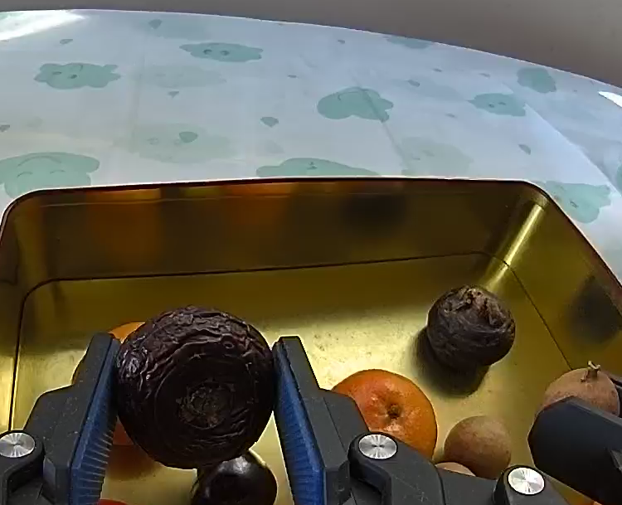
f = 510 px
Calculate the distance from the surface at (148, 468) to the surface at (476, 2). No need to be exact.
I'd say 636 millimetres.

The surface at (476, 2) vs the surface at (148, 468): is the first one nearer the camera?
No

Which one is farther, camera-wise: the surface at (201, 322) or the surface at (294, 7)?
The more distant is the surface at (294, 7).

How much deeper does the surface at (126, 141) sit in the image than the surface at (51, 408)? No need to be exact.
193 millimetres farther.

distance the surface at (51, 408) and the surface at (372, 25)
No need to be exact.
Around 602 millimetres.

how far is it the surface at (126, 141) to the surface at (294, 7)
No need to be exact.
Just about 373 millimetres.

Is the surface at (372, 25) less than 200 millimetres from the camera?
No

